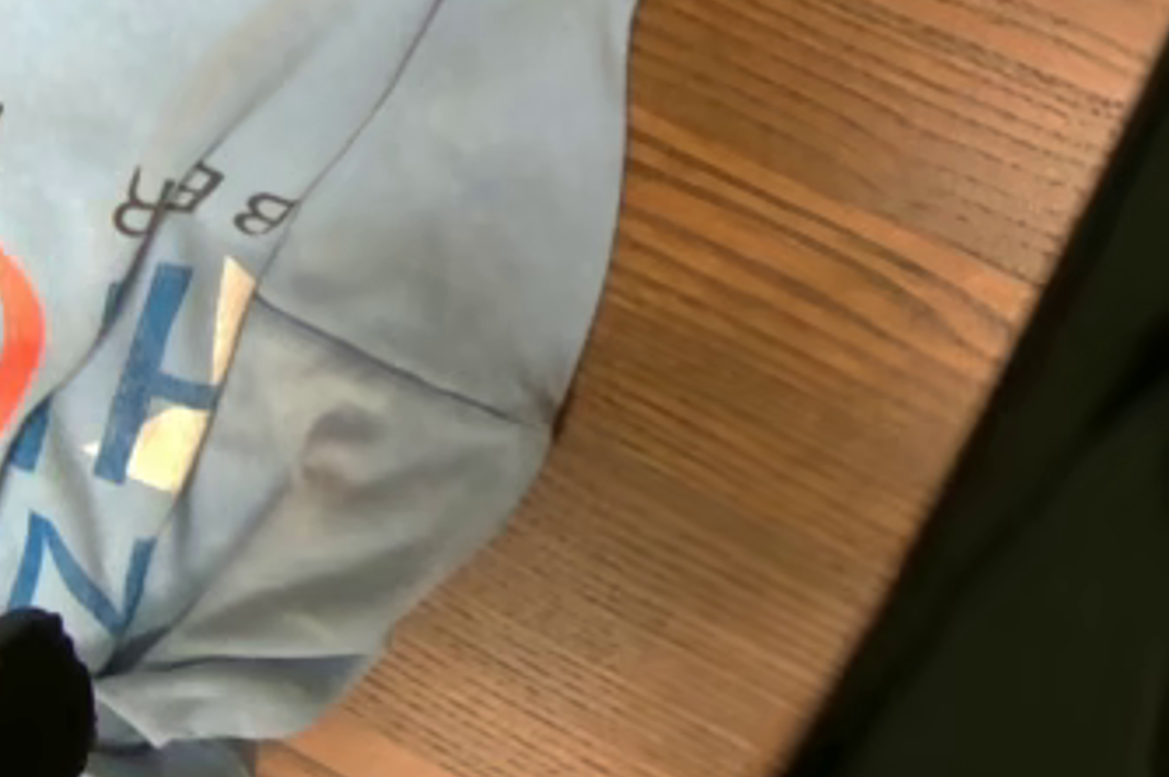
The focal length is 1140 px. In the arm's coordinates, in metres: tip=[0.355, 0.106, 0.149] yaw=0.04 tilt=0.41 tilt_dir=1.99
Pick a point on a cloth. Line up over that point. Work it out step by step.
Cloth: at (64, 152)
Where the gripper would land: (731, 372)
Gap right in the picture ≈ -0.131 m
Gap up in the picture ≈ 0.046 m
Picture right, in the arm's axes = (cos(yaw), sin(yaw)) = (cos(0.04), sin(0.04)) = (0.999, 0.040)
Picture up, in the arm's axes = (-sin(yaw), cos(yaw)) = (-0.040, 0.999)
Move = gap right × picture right + gap up × picture up = -0.131 × (0.999, 0.040) + 0.046 × (-0.040, 0.999) = (-0.133, 0.041) m
Target = tip + move = (0.355, 0.106) + (-0.133, 0.041) = (0.222, 0.147) m
Distance to move = √((-0.133)² + 0.041²) = 0.139 m
Already lined up (within 0.02 m)? 0.139 ≥ 0.02, so no
